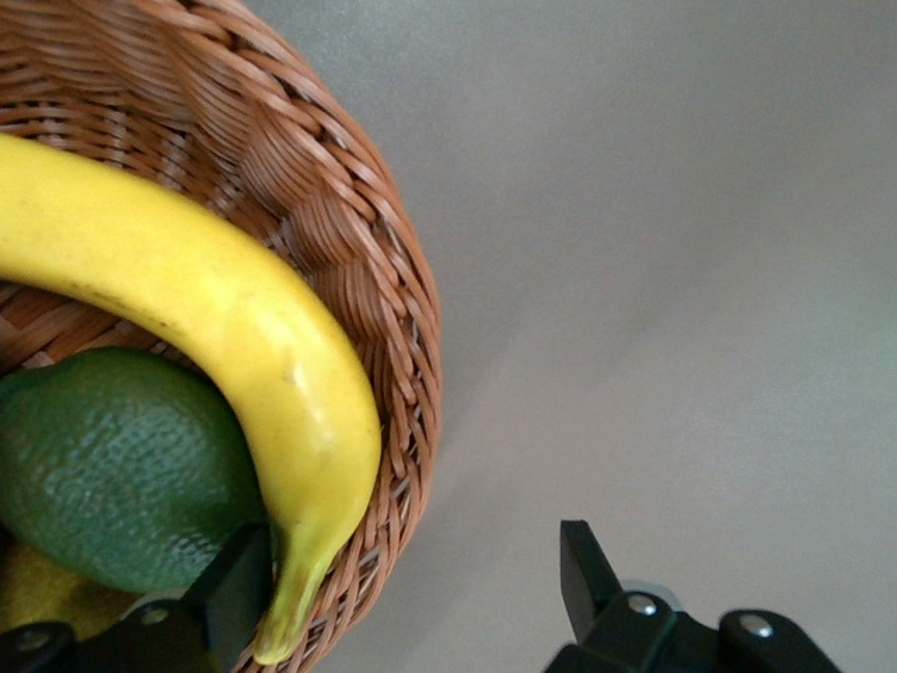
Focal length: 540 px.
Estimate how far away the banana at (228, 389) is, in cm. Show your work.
Physical span ~ 12.1 cm
Opposite edges: (72, 154), (337, 552)
Span in the image = sqrt((337 - 72)**2 + (552 - 154)**2) = 478 px
Distance from the camera = focal length * physical span / span in the image = 540 * 12.1 / 478 = 13.7 cm
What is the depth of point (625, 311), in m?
0.242
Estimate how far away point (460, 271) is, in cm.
22.0
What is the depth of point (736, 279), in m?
0.253
